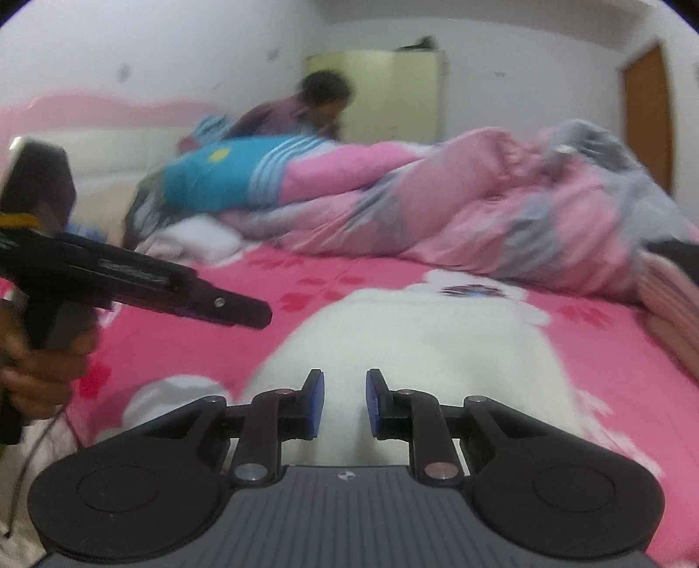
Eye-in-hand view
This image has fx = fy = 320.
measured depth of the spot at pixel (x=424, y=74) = 1894 mm
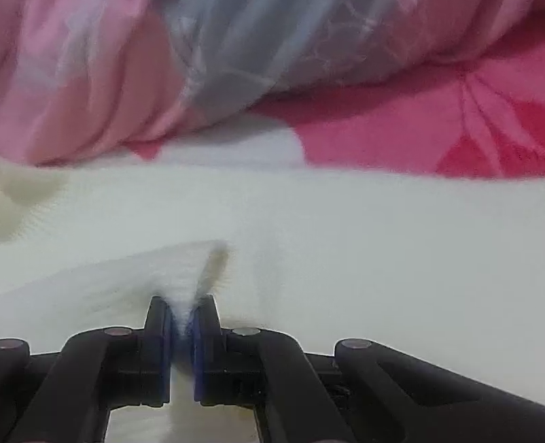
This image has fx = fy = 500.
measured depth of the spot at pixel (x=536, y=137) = 254 mm
